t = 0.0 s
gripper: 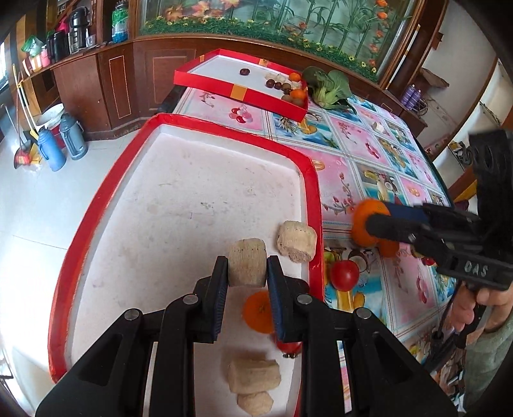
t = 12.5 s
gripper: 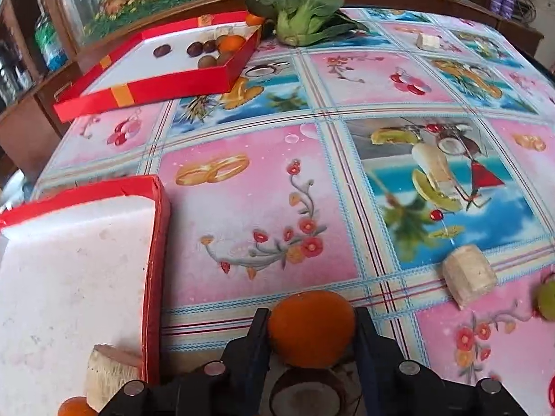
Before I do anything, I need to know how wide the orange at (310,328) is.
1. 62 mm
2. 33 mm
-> 2
